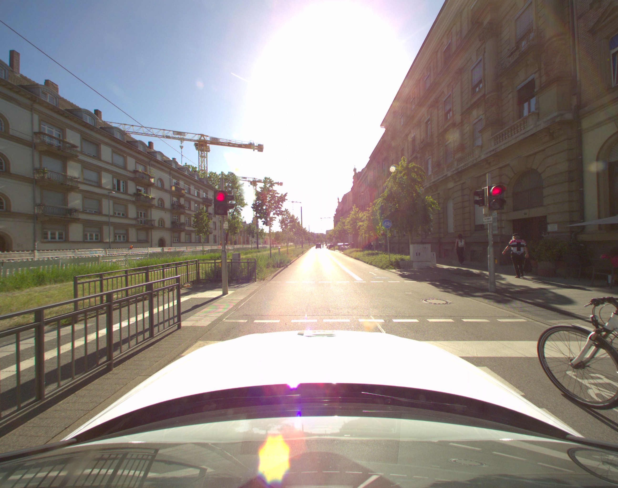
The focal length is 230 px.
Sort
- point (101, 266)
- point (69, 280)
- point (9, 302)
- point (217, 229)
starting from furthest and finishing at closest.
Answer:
point (217, 229) → point (101, 266) → point (69, 280) → point (9, 302)

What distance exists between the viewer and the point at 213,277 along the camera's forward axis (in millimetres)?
10093

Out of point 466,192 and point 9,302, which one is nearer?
point 9,302

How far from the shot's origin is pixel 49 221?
21.7m

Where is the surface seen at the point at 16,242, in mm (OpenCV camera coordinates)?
(-24755, -15, 19305)

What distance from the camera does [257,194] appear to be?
1605 cm

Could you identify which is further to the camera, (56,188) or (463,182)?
(56,188)

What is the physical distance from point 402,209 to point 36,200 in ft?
102

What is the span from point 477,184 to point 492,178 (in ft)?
4.25

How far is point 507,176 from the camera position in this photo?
1269cm

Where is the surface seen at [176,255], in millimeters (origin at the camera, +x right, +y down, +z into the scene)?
(-13599, 1260, 22998)

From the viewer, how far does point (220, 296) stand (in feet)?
22.5

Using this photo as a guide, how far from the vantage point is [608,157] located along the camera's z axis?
8395 mm

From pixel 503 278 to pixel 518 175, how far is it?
667 cm

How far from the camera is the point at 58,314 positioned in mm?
5033

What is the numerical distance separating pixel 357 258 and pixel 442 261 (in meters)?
8.93

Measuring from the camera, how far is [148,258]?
19.3 m

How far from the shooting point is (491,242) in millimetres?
14164

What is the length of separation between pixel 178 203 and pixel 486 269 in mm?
44323

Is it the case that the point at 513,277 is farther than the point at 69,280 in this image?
No

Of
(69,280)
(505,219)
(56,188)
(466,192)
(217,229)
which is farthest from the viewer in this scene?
(217,229)

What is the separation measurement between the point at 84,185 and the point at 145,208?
8871 millimetres

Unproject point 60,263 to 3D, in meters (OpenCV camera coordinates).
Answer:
(-13.75, 1.14, 12.58)
